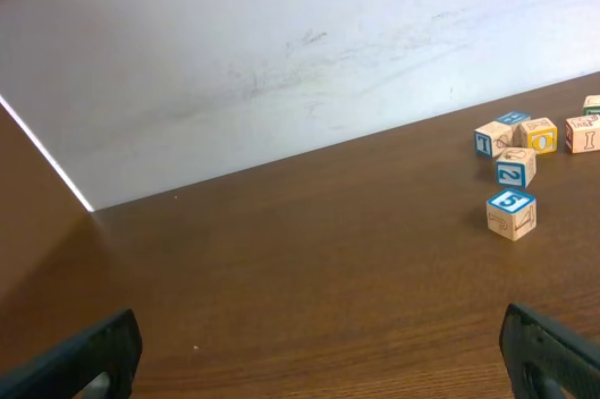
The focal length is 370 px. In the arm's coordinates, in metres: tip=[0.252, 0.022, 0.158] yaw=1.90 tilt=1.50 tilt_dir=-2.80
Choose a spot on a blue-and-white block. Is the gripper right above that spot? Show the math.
Blue-and-white block: pixel (513, 213)
Spot straight below the gripper: below the picture
Error right in the picture ≈ 0.127 m
Error up in the picture ≈ 0.196 m
Picture right, in the arm's axes = (cos(yaw), sin(yaw)) = (cos(1.90), sin(1.90)) = (-0.323, 0.946)
Picture up, in the arm's axes = (-sin(yaw), cos(yaw)) = (-0.946, -0.323)
Move = error right × picture right + error up × picture up = 0.127 × (-0.323, 0.946) + 0.196 × (-0.946, -0.323) = (-0.226, 0.057) m
New position = tip + move = (0.252, 0.022) + (-0.226, 0.057) = (0.026, 0.079) m
Distance to move = √((-0.226)² + 0.057²) = 0.233 m
Lined up (within 0.02 m)? 0.233 ≥ 0.02, so no
